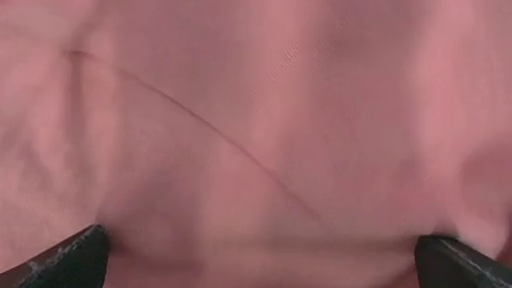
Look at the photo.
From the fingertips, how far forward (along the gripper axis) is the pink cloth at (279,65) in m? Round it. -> approximately 0.02 m
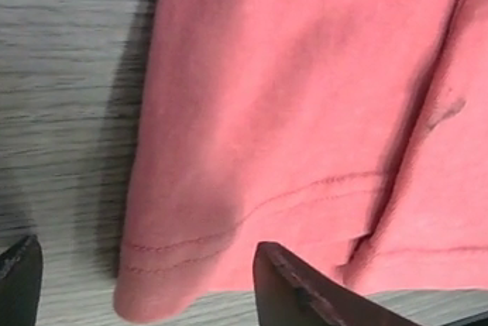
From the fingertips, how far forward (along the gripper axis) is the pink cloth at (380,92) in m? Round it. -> approximately 0.06 m
